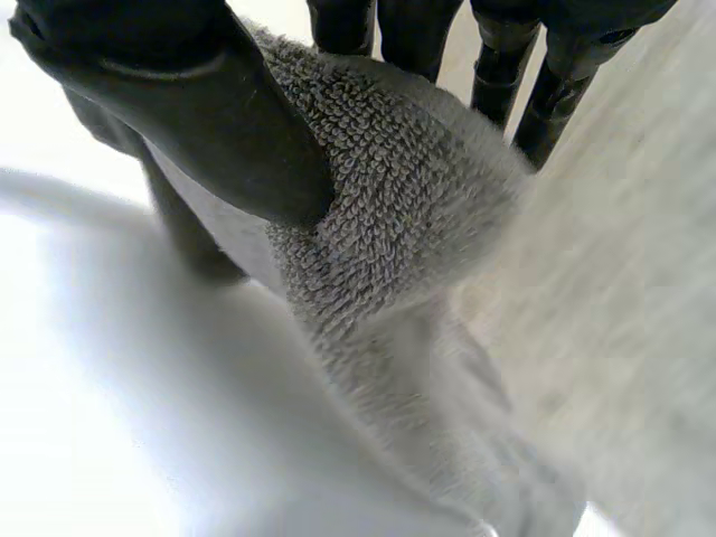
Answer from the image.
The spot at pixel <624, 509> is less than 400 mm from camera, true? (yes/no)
no
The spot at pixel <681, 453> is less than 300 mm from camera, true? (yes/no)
no
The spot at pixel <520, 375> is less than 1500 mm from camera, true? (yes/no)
yes
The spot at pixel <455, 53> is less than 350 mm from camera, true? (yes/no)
no
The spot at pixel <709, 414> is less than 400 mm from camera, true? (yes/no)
no
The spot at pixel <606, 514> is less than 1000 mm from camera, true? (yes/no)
yes
